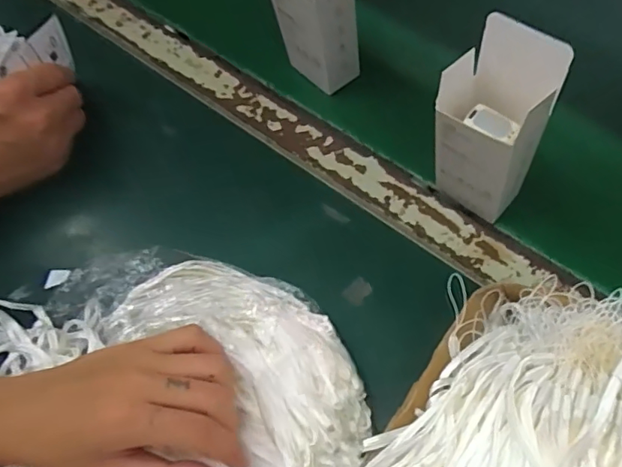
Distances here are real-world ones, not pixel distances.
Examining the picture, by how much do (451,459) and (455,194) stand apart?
21.5 centimetres

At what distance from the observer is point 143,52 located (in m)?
0.596

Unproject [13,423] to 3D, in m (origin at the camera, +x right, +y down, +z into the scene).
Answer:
(-0.163, 0.109, 0.333)

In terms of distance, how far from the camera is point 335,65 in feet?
1.692

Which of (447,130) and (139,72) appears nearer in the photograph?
(447,130)

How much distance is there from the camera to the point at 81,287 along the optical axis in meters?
0.442

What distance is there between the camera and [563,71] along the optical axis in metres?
0.321

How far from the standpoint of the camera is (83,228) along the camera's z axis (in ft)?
1.749

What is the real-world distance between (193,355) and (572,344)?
0.232 meters

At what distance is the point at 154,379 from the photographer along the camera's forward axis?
331 mm

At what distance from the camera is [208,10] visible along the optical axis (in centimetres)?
116.1

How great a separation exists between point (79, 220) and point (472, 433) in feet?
1.318

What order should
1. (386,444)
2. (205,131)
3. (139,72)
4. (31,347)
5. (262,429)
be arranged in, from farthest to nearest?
(139,72) → (205,131) → (31,347) → (262,429) → (386,444)

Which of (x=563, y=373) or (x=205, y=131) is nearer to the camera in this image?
(x=563, y=373)

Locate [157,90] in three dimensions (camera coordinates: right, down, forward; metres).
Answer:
(-0.137, -0.132, 0.557)

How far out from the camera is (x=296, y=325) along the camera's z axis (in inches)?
14.82

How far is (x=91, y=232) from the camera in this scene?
529 mm

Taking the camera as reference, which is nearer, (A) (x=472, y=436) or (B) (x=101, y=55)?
(A) (x=472, y=436)

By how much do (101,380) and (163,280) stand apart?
102 millimetres

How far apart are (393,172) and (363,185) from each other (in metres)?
0.031

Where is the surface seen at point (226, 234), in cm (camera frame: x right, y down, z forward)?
(-6.9, 0.3, 49.4)

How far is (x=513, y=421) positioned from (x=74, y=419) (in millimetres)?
242

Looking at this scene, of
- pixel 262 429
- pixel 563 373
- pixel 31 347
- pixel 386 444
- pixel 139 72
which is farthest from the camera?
pixel 139 72
